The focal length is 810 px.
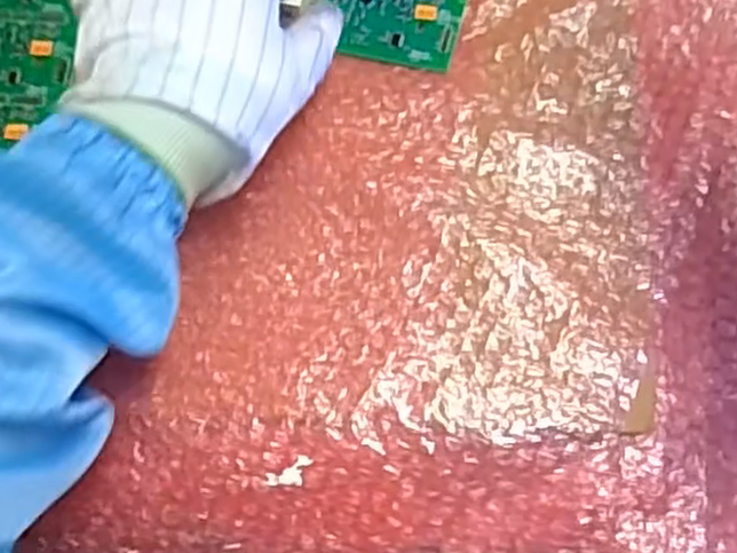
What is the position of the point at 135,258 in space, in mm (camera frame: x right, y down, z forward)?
(-83, -6, 297)

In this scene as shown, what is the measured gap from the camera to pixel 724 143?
1.393 ft

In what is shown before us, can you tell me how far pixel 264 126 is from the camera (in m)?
0.356

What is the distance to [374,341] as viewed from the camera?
37.1 centimetres

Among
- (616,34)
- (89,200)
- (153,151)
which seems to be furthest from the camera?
(616,34)

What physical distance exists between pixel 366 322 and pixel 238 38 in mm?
132

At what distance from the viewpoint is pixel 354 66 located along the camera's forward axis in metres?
0.444

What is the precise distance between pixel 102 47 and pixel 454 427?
21.7 centimetres

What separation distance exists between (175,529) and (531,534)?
0.158 metres

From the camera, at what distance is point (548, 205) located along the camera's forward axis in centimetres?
39.7

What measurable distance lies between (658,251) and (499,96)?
4.46 inches

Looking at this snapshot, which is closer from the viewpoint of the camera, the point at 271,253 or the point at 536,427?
the point at 536,427

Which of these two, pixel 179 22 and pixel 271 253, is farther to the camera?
pixel 271 253

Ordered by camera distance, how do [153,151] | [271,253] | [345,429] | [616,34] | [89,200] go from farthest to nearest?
[616,34] > [271,253] > [345,429] > [153,151] > [89,200]

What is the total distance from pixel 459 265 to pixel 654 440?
0.395 ft

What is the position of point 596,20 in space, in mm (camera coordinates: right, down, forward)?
(122, -136, 445)

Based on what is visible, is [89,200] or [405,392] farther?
[405,392]

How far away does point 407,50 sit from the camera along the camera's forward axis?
17.65 inches

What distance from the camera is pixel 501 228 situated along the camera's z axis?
1.283 feet

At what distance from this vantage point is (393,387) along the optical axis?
0.359 m

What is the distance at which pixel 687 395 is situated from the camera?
0.368 m

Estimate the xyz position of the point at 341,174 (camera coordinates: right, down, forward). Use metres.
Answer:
(-0.013, -0.049, 0.409)
